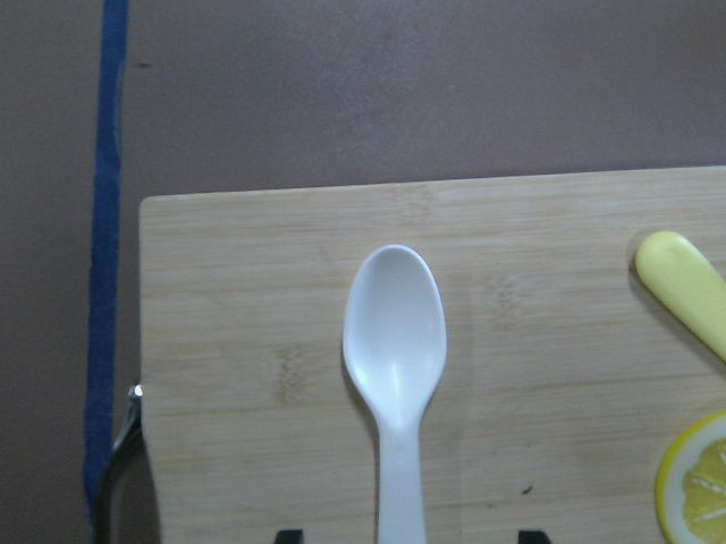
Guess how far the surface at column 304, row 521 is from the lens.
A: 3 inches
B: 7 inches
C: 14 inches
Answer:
B
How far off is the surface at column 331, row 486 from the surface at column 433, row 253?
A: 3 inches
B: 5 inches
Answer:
A
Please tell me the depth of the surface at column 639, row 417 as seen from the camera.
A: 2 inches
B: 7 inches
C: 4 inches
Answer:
B
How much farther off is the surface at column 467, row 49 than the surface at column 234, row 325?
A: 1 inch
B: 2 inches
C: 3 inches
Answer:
A
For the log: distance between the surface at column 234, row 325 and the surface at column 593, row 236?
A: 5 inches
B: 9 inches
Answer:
A
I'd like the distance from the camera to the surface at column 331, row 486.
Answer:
7 inches.
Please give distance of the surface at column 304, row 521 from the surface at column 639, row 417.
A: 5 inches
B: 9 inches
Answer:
A
